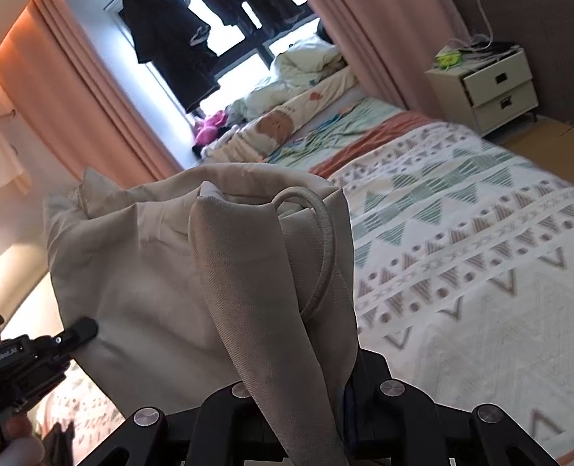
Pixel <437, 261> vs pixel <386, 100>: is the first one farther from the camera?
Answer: nope
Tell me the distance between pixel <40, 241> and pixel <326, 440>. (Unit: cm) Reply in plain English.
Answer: Around 208.3 centimetres.
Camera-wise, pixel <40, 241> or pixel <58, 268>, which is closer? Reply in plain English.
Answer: It's pixel <58, 268>.
